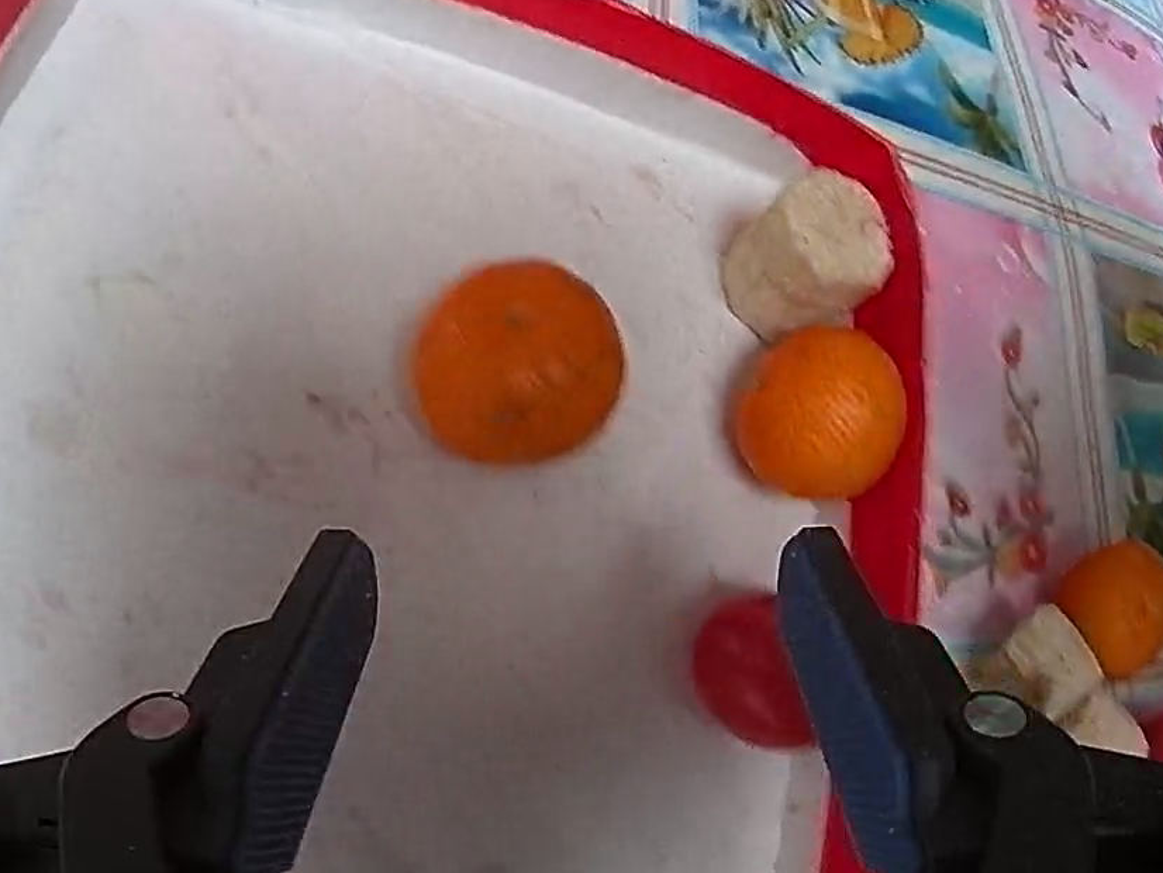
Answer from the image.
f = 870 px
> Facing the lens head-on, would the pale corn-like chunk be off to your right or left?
Left
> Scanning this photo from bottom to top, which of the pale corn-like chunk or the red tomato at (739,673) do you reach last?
The pale corn-like chunk
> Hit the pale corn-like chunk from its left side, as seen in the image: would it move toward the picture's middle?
No
